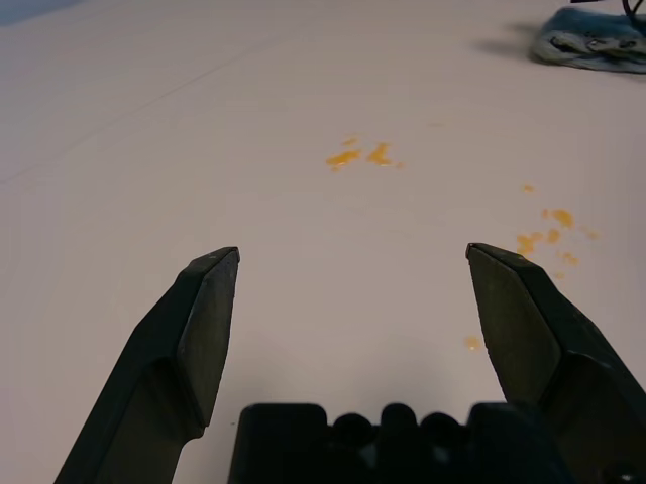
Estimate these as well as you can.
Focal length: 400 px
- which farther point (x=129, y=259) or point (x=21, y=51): point (x=21, y=51)
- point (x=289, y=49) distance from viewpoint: 531 millimeters
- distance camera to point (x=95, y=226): 297 millimeters
